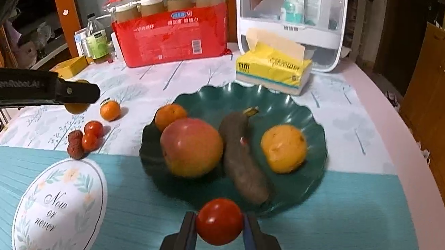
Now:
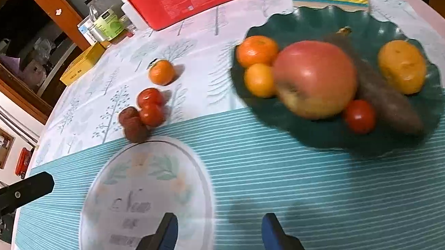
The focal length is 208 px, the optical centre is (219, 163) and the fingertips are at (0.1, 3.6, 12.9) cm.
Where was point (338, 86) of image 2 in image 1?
[198, 158]
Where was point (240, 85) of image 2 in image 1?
[148, 140]
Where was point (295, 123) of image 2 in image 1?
[168, 177]
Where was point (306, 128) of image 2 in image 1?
[173, 182]
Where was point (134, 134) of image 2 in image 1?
[73, 152]
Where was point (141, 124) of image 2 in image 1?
[80, 146]
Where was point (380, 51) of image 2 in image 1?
[266, 132]
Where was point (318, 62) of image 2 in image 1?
[188, 137]
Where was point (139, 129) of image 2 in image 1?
[77, 150]
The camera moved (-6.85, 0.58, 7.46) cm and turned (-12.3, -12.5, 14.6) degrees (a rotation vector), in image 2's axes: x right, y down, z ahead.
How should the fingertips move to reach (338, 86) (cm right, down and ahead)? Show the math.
Same point in image 1: (198, 158)
Lens distortion: too large to triangulate
Estimated depth ≈ 11.9 cm
Right of the camera ≈ 8.2 cm
Down from the camera ≈ -5.3 cm
From the fingertips = (right, down, depth) - fingertips = (8.2, -5.3, 11.9) - (0.1, 3.6, 12.9) = (8.1, -8.9, -1.0) cm
Between the fingers? no
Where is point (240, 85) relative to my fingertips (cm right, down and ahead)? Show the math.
Same point in image 1: (148, 140)
Lens distortion: too large to triangulate
Estimated depth ≈ 19.0 cm
Right of the camera ≈ 2.1 cm
Down from the camera ≈ -7.5 cm
From the fingertips = (right, down, depth) - fingertips = (2.1, -7.5, 19.0) - (0.1, 3.6, 12.9) = (2.0, -11.1, 6.1) cm
Between the fingers? no
